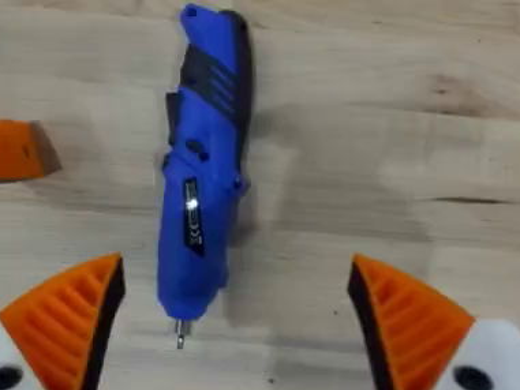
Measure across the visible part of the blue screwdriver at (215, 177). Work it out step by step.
Actual size ≈ 5.3 cm
Endpoints: (164, 175), (245, 179)
Apparent size = √((245 - 164)² + (179 - 175)²) = 81 px
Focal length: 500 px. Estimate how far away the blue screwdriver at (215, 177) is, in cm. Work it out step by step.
Depth = focal length · actual size / apparent size = 500 · 5.3 / 81 = 32.7 cm
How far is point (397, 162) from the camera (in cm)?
35.6
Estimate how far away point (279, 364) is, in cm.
38.2
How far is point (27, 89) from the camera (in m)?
0.350
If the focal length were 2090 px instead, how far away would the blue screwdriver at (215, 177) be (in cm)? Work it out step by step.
Depth = focal length · actual size / apparent size = 2090 · 5.3 / 81 = 136.8 cm
